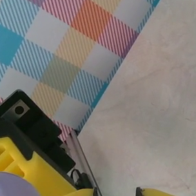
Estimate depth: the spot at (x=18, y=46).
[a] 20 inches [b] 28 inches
[b]
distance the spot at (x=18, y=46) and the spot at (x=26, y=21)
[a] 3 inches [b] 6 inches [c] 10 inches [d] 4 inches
[a]
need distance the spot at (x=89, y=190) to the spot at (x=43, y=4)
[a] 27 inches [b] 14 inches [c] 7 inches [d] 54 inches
[a]
